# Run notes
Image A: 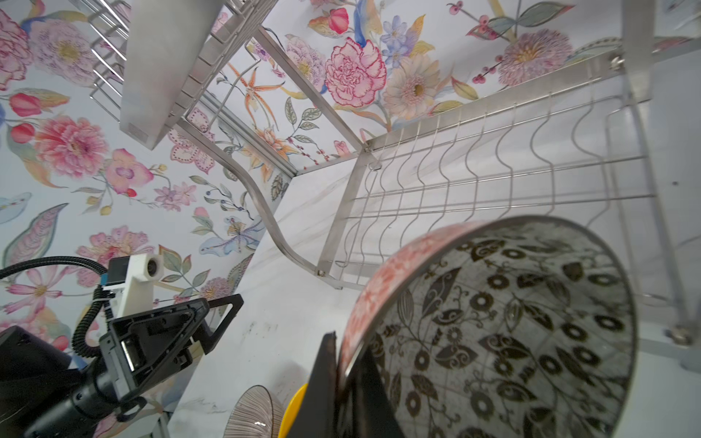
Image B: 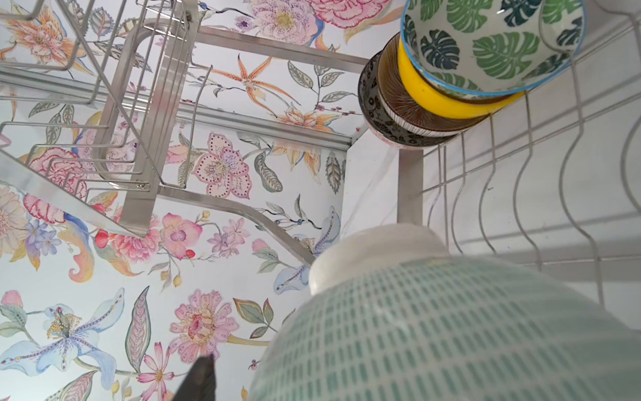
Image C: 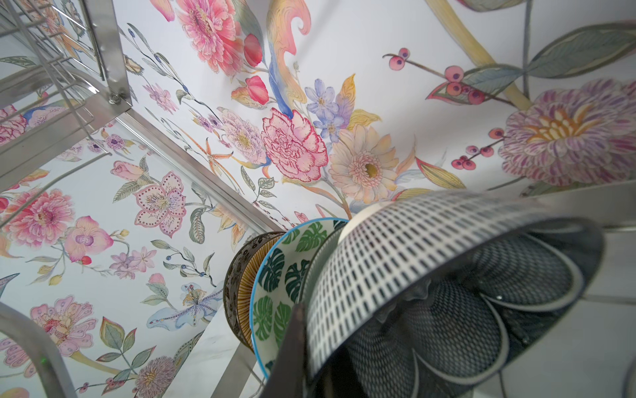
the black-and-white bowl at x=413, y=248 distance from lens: 5.5cm
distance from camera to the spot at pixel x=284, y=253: 17.2cm
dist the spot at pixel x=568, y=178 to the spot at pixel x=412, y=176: 12.5cm
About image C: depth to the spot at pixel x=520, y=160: 19.4cm
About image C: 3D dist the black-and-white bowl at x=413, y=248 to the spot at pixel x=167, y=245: 74.9cm
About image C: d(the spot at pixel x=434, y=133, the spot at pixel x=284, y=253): 18.0cm
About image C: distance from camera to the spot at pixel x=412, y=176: 27.0cm
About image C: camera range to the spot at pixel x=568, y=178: 18.4cm
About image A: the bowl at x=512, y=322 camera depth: 11.7cm
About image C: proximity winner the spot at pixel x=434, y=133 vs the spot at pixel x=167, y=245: the spot at pixel x=434, y=133
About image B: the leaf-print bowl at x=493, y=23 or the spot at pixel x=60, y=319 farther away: the spot at pixel x=60, y=319
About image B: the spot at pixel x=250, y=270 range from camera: 81.8cm
